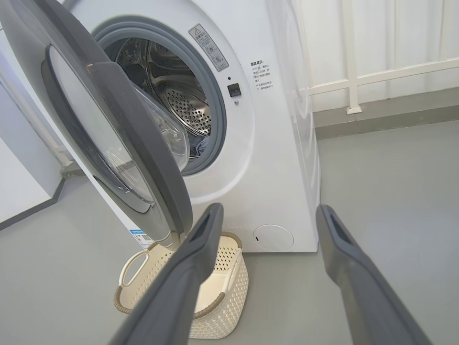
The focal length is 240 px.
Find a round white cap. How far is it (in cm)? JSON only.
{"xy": [273, 237], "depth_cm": 59.0}
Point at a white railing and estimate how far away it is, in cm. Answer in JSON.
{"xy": [436, 65], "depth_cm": 96.9}
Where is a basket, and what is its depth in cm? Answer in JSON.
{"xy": [228, 287], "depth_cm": 44.6}
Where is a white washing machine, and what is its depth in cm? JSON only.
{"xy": [277, 158], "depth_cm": 46.6}
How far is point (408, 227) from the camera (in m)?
0.599
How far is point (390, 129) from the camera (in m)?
1.056
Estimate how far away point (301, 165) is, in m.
0.479
